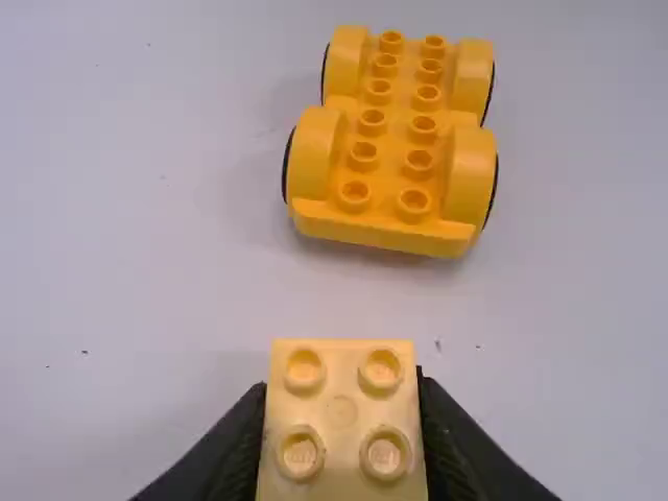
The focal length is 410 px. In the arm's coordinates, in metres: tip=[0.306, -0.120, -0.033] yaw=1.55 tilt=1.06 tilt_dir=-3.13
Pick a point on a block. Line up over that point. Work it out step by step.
Block: at (341, 412)
Spot straight below the gripper: (345, 402)
Offset right in the picture ≈ 0.000 m
Offset up in the picture ≈ -0.005 m
Picture right, in the arm's axes = (cos(yaw), sin(yaw)) = (cos(1.55), sin(1.55)) = (0.021, 1.000)
Picture up, in the arm's axes = (-sin(yaw), cos(yaw)) = (-1.000, 0.021)
Move = offset right × picture right + offset up × picture up = 0.000 × (0.021, 1.000) + (-0.005) × (-1.000, 0.021) = (0.005, 0.000) m
Goal = tip + move = (0.306, -0.120) + (0.005, 0.000) = (0.311, -0.120) m
Length of the move = √(0.005² + 0.000²) = 0.005 m
Already lined up (within 0.02 m)? 0.005 < 0.02, so yes
